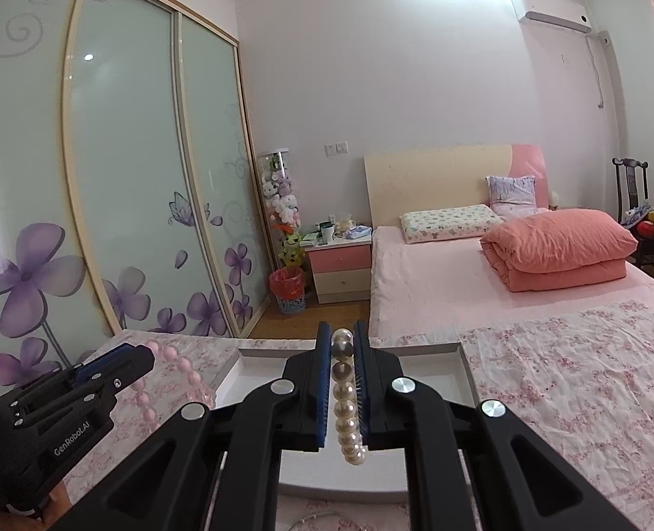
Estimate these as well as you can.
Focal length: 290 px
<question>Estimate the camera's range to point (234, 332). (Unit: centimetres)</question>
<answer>Relative to the camera, point (234, 332) sits at a depth of 180cm.</answer>
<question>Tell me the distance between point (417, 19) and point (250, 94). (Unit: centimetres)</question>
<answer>The straight-line distance between point (417, 19) and point (250, 94) is 153cm.</answer>
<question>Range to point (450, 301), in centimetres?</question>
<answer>The camera sees point (450, 301) at a depth of 108cm.</answer>
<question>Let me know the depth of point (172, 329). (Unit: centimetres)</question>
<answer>Measured from the camera, point (172, 329) is 128cm away.</answer>
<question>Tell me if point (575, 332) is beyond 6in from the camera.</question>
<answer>yep</answer>
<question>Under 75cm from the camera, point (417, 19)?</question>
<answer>nope</answer>
